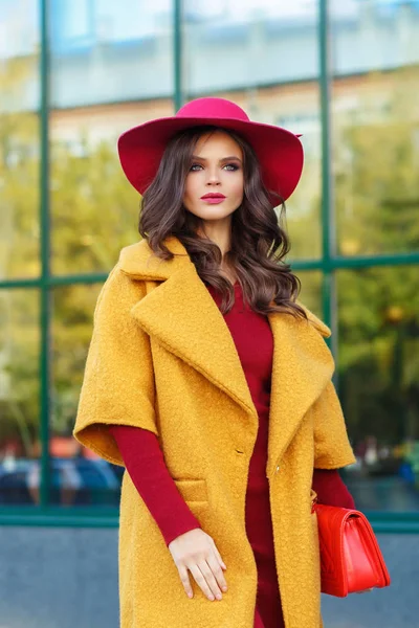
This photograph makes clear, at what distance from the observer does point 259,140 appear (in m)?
2.75

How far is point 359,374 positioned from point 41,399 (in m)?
1.91

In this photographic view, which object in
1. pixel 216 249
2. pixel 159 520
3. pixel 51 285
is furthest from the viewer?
pixel 51 285

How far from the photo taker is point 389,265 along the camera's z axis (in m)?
5.15

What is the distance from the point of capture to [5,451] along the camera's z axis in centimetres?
600

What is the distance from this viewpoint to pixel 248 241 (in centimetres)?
277

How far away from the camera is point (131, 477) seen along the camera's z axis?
232 cm

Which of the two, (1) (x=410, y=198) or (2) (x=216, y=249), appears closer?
(2) (x=216, y=249)

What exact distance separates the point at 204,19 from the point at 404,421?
2.59 m

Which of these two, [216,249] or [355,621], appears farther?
[355,621]

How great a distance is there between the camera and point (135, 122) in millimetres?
5742

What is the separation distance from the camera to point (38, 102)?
5871 mm

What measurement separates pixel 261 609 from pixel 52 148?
13.0 feet

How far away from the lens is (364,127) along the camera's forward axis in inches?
210

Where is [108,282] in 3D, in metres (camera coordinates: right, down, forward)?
(-0.26, -0.08, 2.49)

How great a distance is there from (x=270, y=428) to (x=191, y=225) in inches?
24.2

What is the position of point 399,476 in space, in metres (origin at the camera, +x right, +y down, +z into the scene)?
(1.03, 0.88, 5.21)

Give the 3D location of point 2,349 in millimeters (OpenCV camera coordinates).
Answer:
(-1301, 221, 6027)

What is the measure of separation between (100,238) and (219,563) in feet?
12.2

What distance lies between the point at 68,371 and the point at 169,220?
334cm

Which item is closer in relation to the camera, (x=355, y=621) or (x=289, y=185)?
(x=289, y=185)

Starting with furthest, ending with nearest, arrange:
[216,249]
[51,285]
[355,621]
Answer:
1. [51,285]
2. [355,621]
3. [216,249]

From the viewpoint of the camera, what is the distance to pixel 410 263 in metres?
5.09
